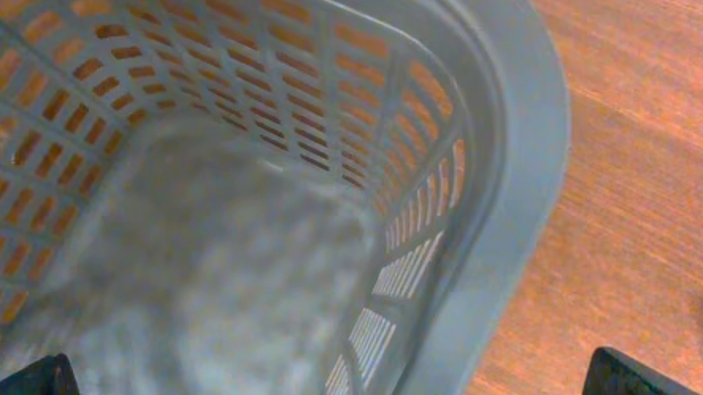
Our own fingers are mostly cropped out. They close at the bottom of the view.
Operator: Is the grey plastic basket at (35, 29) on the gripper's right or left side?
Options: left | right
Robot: left
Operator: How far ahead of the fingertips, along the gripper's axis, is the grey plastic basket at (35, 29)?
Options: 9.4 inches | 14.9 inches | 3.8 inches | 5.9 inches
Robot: 9.4 inches
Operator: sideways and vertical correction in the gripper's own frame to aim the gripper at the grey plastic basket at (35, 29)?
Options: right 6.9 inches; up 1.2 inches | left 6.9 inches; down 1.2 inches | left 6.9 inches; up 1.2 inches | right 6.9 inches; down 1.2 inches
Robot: left 6.9 inches; up 1.2 inches
